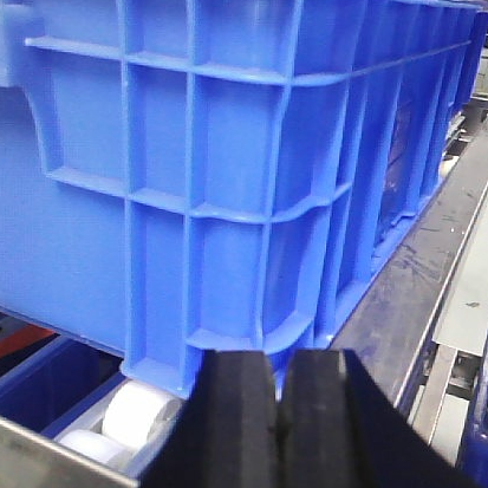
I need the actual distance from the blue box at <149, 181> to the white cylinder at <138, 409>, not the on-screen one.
Looks like 0.100 meters.
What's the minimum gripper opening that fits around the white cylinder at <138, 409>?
Best guess: 0.024 meters.
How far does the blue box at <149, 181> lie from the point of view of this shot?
Looks like 0.217 meters.
